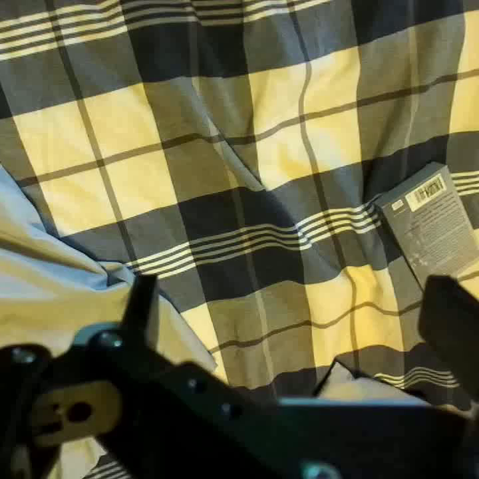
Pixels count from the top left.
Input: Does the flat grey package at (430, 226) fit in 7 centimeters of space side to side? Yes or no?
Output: No.
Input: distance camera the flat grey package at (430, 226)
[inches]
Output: The depth is 27.8 inches.
